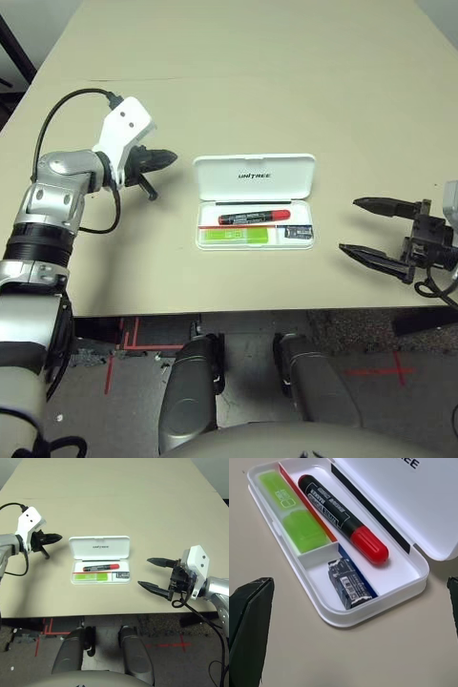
which farther the red marker at (343, 519) vs the spot at (420, 650)	the red marker at (343, 519)
depth to the lime-green stick at (293, 516)	10 inches
the spot at (434, 561) behind the spot at (247, 668) (depth)	6 inches
the red marker at (343, 519) → the spot at (262, 510) length	3 inches
the spot at (453, 491) z-depth	8 inches
spatial distance the spot at (387, 597) to the spot at (453, 491)	3 inches
